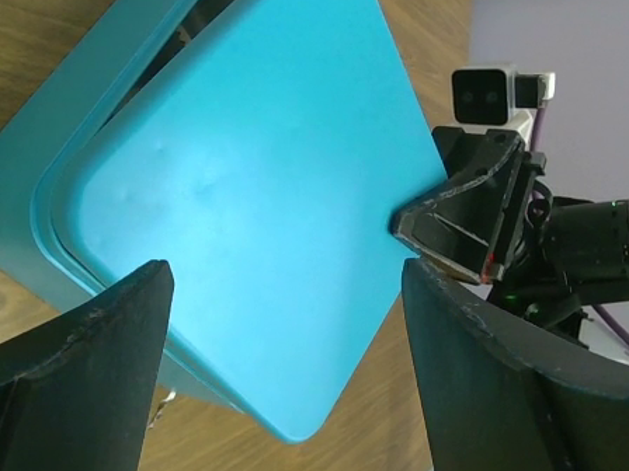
Q: Camera distance of the box seen at (6, 168) (metres)?
A: 0.195
Q: How far is the box seen at (6, 168) to the point at (14, 396) (metres)?
A: 0.154
Q: camera distance: the point at (457, 96) less than the point at (503, 396)?
A: No
Q: What's the spatial distance between the point at (188, 143) and the point at (457, 96) (metres)?
A: 0.260
Q: As seen in the photo, which lies farther from the camera: the point at (14, 396) or the point at (190, 300)?
A: point at (190, 300)
